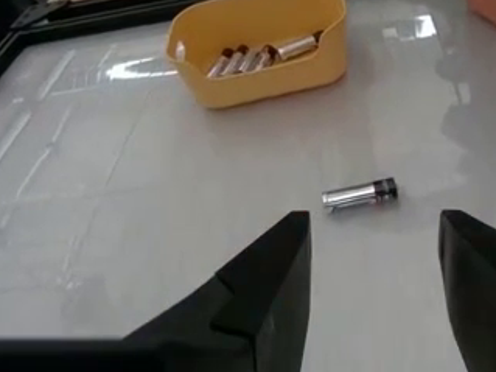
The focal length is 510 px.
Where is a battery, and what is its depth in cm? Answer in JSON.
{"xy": [375, 193], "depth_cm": 32.2}
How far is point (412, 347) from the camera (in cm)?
25.8
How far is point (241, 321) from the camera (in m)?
0.06
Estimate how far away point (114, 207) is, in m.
0.38
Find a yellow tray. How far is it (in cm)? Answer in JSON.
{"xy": [275, 14], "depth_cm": 47.4}
